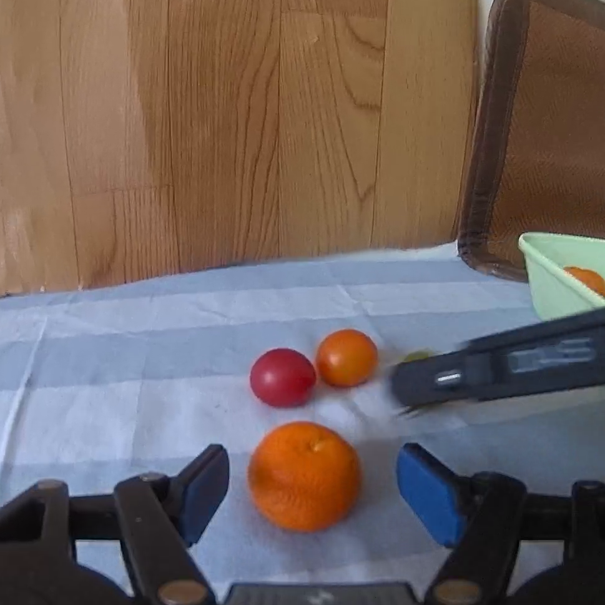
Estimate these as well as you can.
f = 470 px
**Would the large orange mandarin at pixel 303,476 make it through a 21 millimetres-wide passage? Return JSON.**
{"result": false}

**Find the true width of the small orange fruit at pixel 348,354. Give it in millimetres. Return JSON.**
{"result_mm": 31}

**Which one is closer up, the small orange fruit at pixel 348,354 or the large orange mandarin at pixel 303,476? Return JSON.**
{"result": "large orange mandarin"}

